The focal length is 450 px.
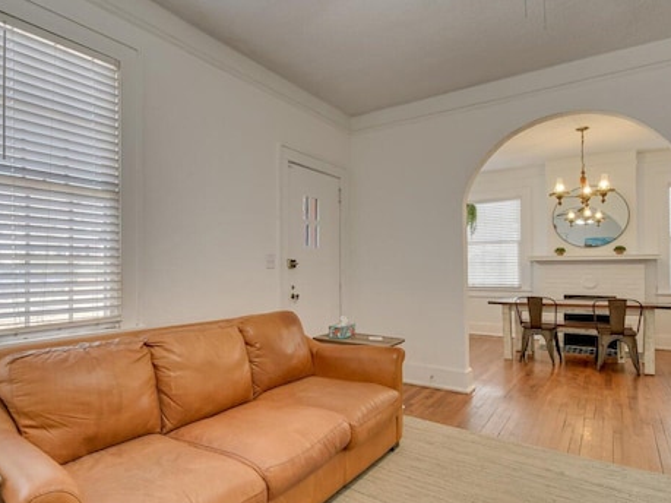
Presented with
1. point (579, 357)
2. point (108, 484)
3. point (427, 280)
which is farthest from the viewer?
point (579, 357)

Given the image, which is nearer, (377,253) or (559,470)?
(559,470)

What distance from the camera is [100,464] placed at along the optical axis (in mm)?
1710

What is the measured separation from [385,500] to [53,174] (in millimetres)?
2466

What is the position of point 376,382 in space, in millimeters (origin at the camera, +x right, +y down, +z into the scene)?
(255, 848, 3039)

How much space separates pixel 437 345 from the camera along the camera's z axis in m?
4.70

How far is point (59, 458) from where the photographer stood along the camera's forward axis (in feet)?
5.54

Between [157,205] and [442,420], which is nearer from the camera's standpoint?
[157,205]

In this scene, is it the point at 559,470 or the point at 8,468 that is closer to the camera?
the point at 8,468

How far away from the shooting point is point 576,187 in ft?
24.3

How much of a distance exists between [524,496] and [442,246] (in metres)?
2.45

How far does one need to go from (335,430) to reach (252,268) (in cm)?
168

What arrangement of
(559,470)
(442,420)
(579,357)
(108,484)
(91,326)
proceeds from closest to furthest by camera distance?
(108,484), (91,326), (559,470), (442,420), (579,357)

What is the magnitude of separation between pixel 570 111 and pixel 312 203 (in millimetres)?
2405

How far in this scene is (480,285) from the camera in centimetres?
832

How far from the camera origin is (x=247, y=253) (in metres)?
3.60

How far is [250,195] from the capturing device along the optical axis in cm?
363

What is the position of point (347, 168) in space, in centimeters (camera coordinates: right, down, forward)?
(12, -94, 510)

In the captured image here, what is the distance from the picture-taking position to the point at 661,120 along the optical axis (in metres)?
3.78

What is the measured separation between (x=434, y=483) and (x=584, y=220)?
5.60 meters

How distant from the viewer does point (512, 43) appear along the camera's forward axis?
3.63 m

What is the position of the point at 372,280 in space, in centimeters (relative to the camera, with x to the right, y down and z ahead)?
(38, 30, 505)

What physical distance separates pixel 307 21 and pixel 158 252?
74.9 inches
